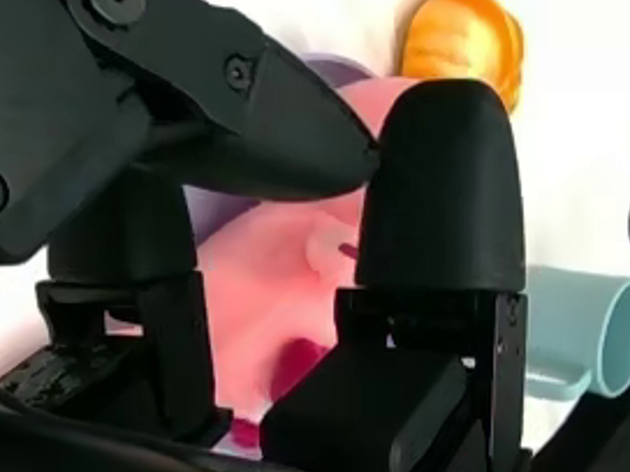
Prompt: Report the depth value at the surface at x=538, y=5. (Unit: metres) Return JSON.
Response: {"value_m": 0.610}

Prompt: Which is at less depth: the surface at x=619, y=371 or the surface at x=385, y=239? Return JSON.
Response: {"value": "surface at x=385, y=239"}

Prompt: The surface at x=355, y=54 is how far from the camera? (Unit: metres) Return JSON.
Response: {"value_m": 0.477}

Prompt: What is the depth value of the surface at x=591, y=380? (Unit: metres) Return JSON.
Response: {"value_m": 0.539}

